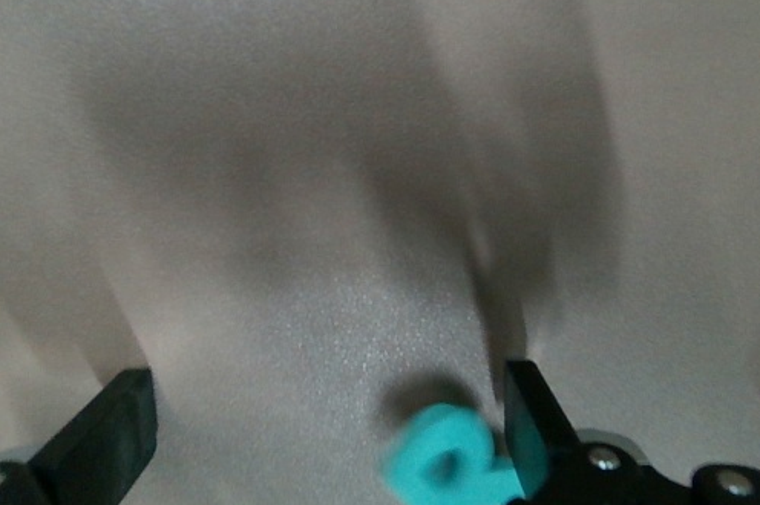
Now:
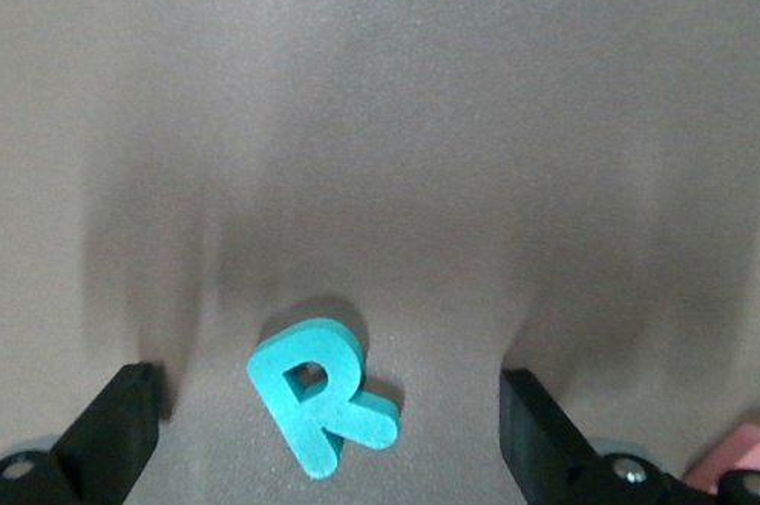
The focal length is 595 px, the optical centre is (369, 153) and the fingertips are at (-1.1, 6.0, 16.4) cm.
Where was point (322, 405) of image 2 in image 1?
[457, 491]
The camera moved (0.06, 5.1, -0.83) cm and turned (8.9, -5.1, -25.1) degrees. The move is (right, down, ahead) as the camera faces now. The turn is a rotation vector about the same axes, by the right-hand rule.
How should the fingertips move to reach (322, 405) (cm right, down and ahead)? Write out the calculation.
Same point in image 1: (457, 491)
Lens distortion: small
Without the rotation = (457, 491) rotated by (-8.9, 5.1, 25.1) degrees = (330, 645)
Disparity in y = 645 − 405 = 240 px
Pixels from centre = 645 − 153 = 492 px
Depth = (focal length × move down − pixels from centre × move ahead) / disparity = (595 × 5.1 − 492 × (-0.83)) / 240 = (3034.5 − (-408.36)) / 240 = 3442.86 / 240 = 14.3 cm
Right of the camera = (x − centre x) × depth / focal length = (322 − 369) × 14.3 / 595 = -1.1 cm
Down from the camera = (y − centre y) × depth / focal length = (405 − 153) × 14.3 / 595 = 6.1 cm
From the fingertips = (right, down, depth) − fingertips = (-1.1, 6.1, 14.3) − (-1.1, 6.0, 16.4) = (0.0, 0.1, -2.1) cm
Between the fingers? yes
